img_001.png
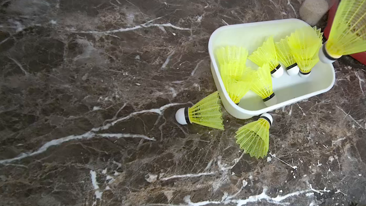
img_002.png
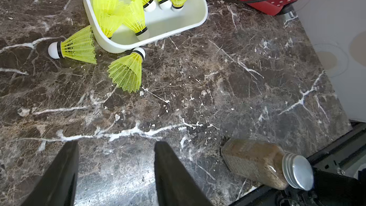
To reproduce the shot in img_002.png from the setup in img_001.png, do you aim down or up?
down

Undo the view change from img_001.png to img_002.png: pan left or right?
left

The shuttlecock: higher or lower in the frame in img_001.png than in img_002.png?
lower

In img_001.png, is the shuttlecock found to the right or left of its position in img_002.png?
right

